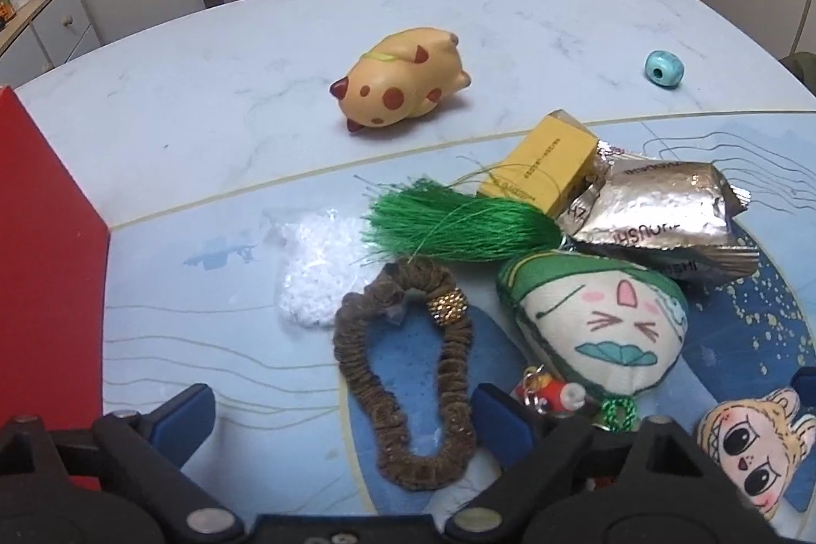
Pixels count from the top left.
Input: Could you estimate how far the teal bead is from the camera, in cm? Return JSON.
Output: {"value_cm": 23.9}
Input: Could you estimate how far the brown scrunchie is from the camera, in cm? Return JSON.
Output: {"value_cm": 14.2}
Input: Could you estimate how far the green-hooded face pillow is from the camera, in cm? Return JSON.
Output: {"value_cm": 12.2}
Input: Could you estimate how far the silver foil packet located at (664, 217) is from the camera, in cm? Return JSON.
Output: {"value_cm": 14.9}
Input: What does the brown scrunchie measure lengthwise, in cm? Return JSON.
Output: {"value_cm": 7.8}
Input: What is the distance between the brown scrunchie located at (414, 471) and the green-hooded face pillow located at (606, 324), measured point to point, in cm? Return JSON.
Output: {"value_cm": 7.8}
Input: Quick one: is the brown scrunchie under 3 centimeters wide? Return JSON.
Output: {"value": false}
